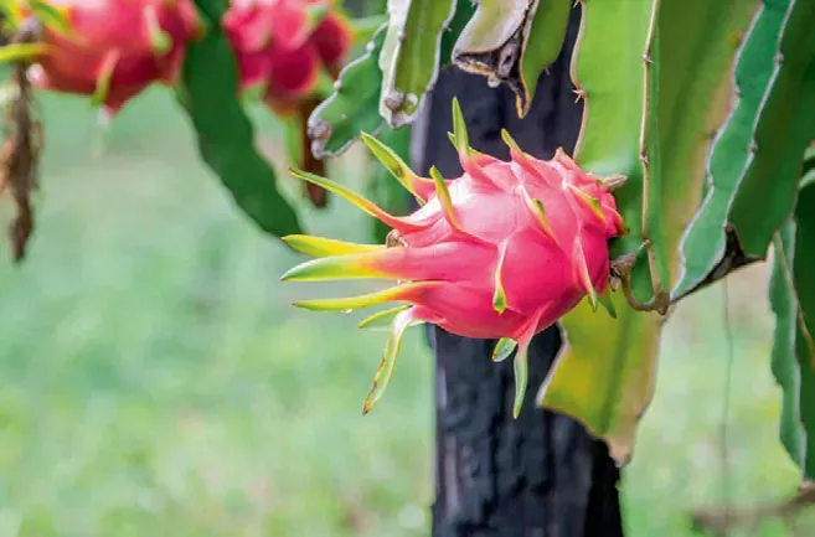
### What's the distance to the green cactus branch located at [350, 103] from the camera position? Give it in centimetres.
Around 90.9 centimetres.

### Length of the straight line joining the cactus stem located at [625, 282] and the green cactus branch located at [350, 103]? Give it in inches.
I'd say 9.2 inches.

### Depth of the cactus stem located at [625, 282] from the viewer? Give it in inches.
29.2 inches or so.

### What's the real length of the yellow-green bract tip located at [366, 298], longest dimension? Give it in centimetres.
I'd say 6.3 centimetres.

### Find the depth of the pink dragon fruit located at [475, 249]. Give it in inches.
Roughly 27.0 inches from the viewpoint.

